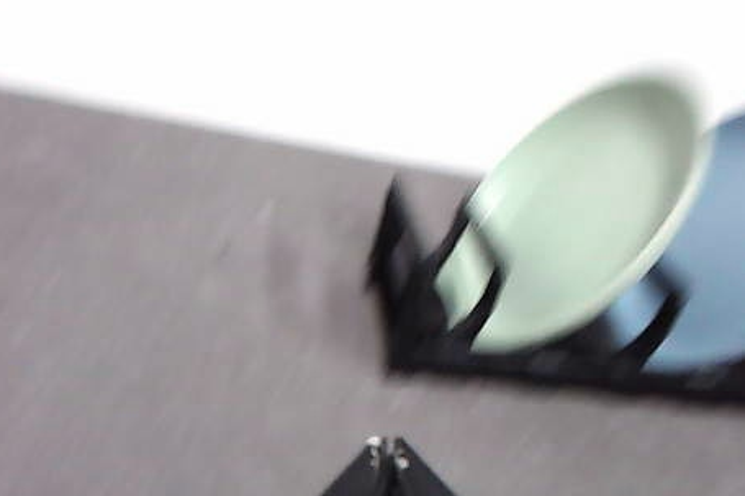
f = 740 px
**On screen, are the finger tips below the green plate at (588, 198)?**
yes

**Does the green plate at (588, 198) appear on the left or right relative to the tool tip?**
right

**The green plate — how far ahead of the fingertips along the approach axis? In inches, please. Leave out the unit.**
14.6

